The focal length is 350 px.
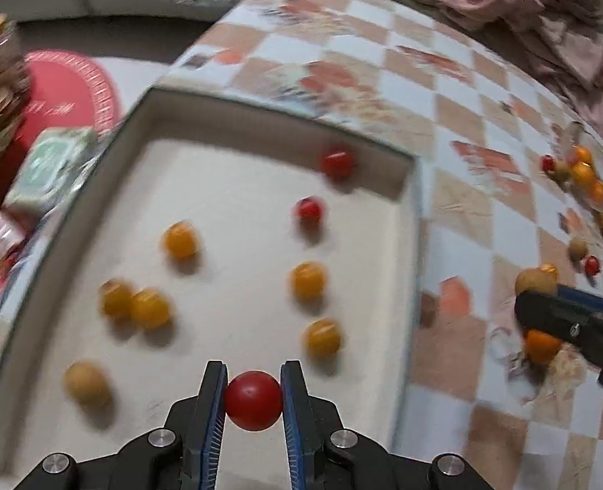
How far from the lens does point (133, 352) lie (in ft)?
0.56

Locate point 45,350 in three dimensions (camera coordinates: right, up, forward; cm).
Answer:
(-15.1, -6.0, 15.8)

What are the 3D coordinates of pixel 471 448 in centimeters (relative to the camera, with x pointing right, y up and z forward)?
(12.5, -13.5, 19.3)

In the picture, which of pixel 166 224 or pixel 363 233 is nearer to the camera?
pixel 166 224

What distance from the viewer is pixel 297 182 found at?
0.826 feet

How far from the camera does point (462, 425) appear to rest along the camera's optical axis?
0.20m

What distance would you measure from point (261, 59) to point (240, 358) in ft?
0.95

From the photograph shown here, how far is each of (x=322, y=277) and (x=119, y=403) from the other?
0.14 meters

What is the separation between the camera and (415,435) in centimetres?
19.1

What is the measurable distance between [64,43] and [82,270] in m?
1.54

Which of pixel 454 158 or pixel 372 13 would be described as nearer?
pixel 454 158

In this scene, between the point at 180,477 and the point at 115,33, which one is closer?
the point at 180,477

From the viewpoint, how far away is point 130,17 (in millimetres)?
1195

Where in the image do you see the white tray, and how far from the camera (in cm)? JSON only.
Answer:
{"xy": [411, 256], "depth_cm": 21.1}

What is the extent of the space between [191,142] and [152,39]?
1.27 m

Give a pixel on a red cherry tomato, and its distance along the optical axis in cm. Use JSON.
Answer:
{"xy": [253, 401], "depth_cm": 10.2}

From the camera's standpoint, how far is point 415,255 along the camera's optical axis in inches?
8.21

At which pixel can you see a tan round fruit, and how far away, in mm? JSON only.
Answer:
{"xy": [86, 380], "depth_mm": 140}

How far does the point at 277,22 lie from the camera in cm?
36.7

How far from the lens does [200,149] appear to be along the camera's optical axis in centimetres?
24.9
